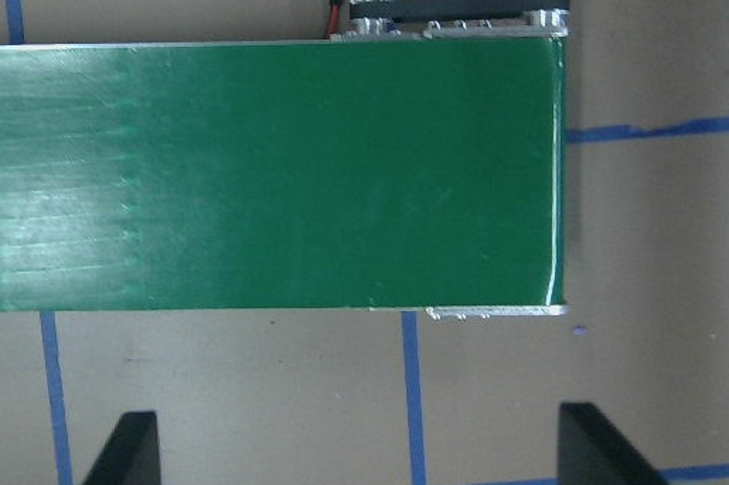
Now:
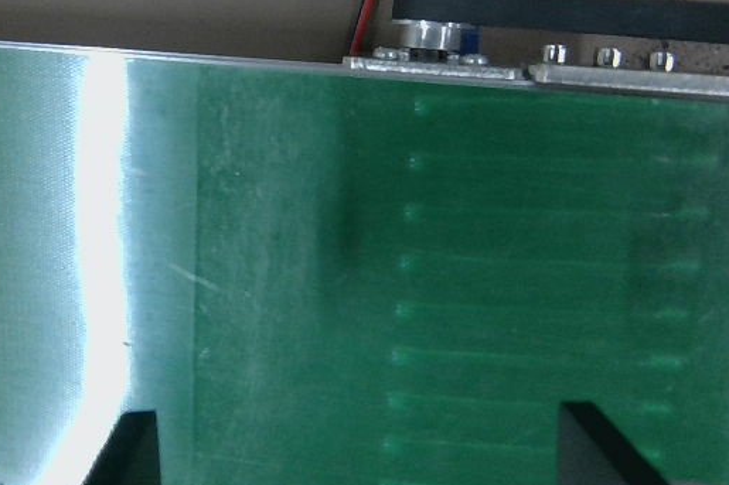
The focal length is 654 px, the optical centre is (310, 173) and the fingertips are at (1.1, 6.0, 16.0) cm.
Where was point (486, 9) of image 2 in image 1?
[398, 10]
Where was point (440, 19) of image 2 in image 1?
[375, 16]
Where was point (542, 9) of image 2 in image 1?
[426, 7]
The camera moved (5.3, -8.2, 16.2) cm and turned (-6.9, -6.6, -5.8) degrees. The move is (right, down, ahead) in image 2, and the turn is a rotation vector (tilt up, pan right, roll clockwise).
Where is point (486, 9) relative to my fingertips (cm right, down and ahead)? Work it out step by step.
Match in image 1: (398, 10)
Lens distortion: small
Without the rotation = (398, 10) rotated by (6.9, 6.6, 5.8) degrees = (503, -67)
Parallax in y = -67 - 9 = -76 px
Pixels from centre = -67 - 173 = -240 px
Depth = (focal length * move down - pixels from centre * move ahead) / parallax = (654 * (-8.2) - (-240) * 16.2) / (-76) = (-5362.8 - (-3888)) / (-76) = -1474.8 / (-76) = 19.4 cm
Right of the camera = (x - centre x) * depth / focal length = (486 - 310) * 19.4 / 654 = 5.2 cm
Down from the camera = (y - centre y) * depth / focal length = (9 - 173) * 19.4 / 654 = -4.9 cm
Offset = (right, down, depth) - fingertips = (5.2, -4.9, 19.4) - (1.1, 6.0, 16.0) = (4.1, -10.9, 3.4) cm
Between the fingers? no
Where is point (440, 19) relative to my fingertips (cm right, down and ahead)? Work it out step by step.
Match in image 1: (375, 16)
Lens distortion: small
Without the rotation = (375, 16) rotated by (6.9, 6.6, 5.8) degrees = (477, -62)
Parallax in y = -62 - 19 = -81 px
Pixels from centre = -62 - 173 = -235 px
Depth = (focal length * move down - pixels from centre * move ahead) / parallax = (654 * (-8.2) - (-235) * 16.2) / (-81) = (-5362.8 - (-3807)) / (-81) = -1555.8 / (-81) = 19.2 cm
Right of the camera = (x - centre x) * depth / focal length = (440 - 310) * 19.2 / 654 = 3.8 cm
Down from the camera = (y - centre y) * depth / focal length = (19 - 173) * 19.2 / 654 = -4.5 cm
Offset = (right, down, depth) - fingertips = (3.8, -4.5, 19.2) - (1.1, 6.0, 16.0) = (2.7, -10.5, 3.2) cm
Between the fingers? no
